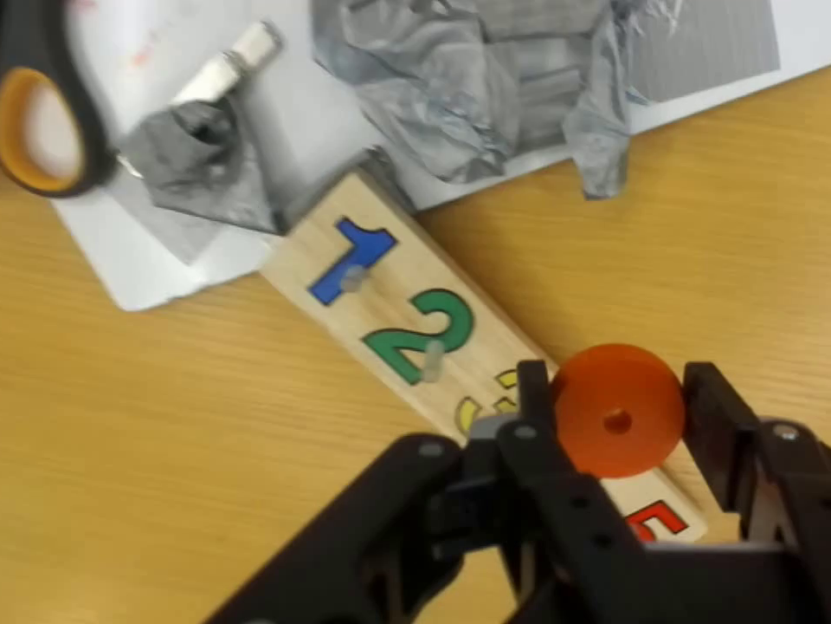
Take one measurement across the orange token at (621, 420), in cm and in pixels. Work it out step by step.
Real span ≈ 3.6 cm
Opposite edges: (610, 344), (629, 476)
Apparent span = √((629 - 610)² + (476 - 344)²) = 133 px
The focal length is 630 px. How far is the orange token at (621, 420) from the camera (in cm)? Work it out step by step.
Distance = focal length × real span / apparent span = 630 × 3.6 / 133 = 17.1 cm
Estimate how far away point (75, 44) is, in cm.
22.4
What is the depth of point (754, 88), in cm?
21.9
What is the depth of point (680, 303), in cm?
26.0
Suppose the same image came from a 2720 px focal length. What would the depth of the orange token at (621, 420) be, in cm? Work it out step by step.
Distance = focal length × real span / apparent span = 2720 × 3.6 / 133 = 73.6 cm
